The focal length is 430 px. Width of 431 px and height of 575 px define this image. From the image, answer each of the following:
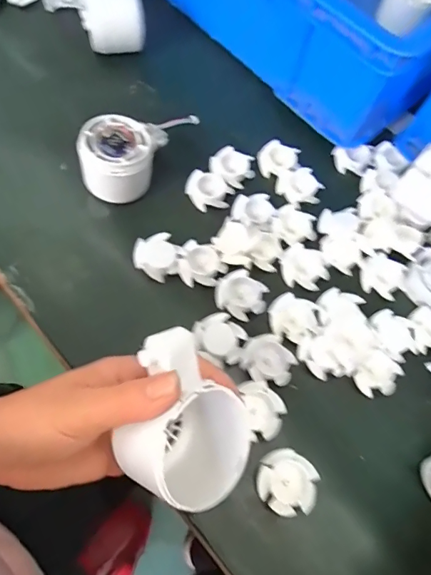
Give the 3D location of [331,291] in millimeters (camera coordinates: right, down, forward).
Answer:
(100, 3, 366)

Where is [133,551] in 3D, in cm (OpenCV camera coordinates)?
(-15.3, 49.6, 79.9)

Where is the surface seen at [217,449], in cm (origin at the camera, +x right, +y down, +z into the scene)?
(0.1, 8.9, 23.5)

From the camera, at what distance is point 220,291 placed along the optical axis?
1.172 ft

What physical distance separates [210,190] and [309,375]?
7.46 inches

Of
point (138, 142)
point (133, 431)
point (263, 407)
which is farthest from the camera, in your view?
point (138, 142)

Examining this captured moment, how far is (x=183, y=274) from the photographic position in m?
0.36

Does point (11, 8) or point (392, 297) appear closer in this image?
point (392, 297)

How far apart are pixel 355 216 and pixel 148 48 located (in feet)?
0.93

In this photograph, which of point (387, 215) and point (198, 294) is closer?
point (198, 294)

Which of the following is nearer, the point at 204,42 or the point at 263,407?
the point at 263,407

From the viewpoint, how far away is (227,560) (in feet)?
0.94

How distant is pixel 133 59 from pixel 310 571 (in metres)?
0.49

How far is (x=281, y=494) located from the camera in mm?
304

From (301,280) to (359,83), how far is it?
198 millimetres

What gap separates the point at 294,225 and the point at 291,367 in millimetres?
133

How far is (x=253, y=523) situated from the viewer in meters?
0.30

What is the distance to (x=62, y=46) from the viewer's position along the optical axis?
0.46m

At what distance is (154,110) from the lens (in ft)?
1.44

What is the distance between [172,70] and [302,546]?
442mm

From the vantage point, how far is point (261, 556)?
29.0 centimetres

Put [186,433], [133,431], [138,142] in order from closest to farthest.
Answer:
[133,431], [186,433], [138,142]

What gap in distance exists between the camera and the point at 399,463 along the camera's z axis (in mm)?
338
